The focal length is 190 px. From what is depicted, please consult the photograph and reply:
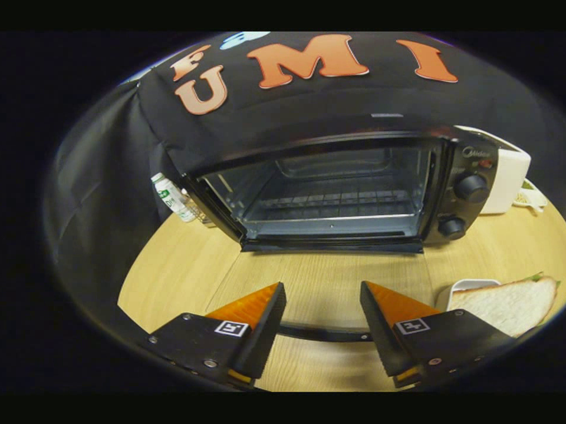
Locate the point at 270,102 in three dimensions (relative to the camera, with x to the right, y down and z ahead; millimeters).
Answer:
(-62, -422, 557)

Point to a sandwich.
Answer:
[509,305]

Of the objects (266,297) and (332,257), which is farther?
(332,257)

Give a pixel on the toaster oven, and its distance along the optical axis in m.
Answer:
(342,188), 0.333 m

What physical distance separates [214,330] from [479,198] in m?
0.228

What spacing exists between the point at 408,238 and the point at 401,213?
0.126 feet

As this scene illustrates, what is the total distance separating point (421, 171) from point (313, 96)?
50.0cm

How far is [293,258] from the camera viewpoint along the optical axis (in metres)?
0.295

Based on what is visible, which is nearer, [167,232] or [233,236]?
[233,236]

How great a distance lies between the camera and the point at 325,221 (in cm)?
27.0

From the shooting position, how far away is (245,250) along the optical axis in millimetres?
315

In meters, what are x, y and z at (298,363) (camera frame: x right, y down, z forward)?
(0.005, 0.219, 0.170)

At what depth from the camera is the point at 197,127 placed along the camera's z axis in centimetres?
73.2

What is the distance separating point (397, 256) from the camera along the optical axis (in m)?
0.223

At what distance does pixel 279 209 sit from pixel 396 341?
312 mm

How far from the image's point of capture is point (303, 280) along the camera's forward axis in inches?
10.23

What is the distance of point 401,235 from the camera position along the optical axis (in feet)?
0.693

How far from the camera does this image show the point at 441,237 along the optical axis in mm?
172
